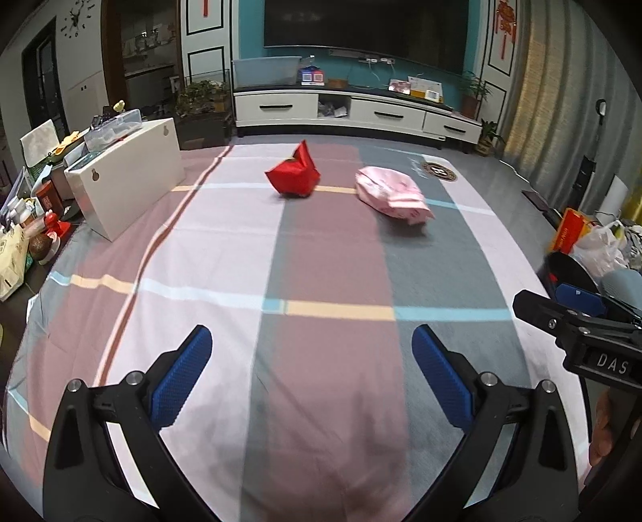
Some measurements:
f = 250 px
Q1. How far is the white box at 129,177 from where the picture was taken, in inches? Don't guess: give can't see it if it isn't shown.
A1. 10.5 in

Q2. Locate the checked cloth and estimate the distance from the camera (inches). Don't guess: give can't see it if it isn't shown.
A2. 321,261, 10.3 in

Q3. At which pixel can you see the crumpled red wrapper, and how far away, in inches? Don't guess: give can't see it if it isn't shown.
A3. 294,174, 12.3 in

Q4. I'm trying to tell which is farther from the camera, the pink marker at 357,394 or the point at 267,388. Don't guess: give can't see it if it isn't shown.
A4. can't see it

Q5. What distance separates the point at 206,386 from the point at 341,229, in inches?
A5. 8.9 in

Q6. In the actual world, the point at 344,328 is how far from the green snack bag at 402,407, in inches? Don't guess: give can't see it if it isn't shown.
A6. can't see it

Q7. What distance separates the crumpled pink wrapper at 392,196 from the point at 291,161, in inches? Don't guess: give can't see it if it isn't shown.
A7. 5.9 in

